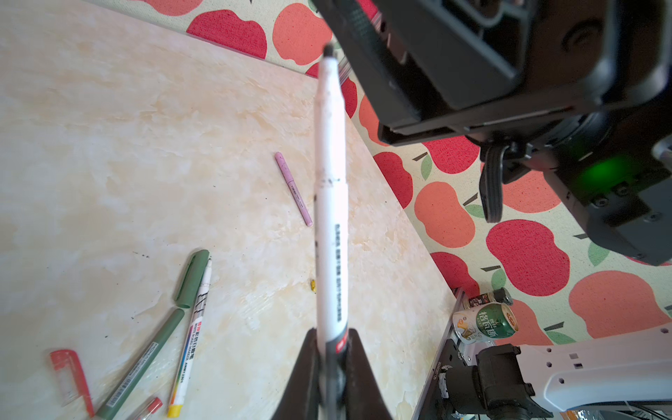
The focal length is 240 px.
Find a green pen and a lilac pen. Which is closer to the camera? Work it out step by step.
Green pen: pixel (142, 363), depth ~ 19.4 cm
Lilac pen: pixel (292, 189), depth ~ 41.0 cm
Comparison: 19.4 < 41.0
Closer to the camera: green pen
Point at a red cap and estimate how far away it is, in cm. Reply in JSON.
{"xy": [71, 378], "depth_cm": 17.2}
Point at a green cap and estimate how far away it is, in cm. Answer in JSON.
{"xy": [191, 278], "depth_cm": 24.7}
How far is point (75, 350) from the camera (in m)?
0.18
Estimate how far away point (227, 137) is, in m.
0.38
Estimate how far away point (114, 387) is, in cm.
18.4
